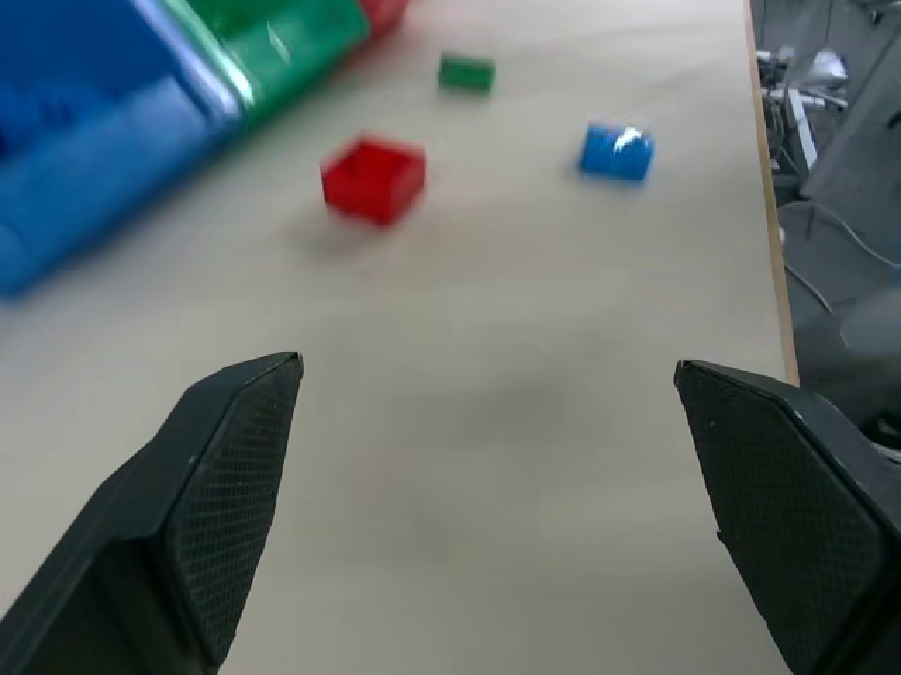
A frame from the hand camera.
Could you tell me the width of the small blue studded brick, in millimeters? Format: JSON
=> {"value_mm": 31}
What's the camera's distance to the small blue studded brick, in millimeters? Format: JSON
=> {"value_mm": 247}
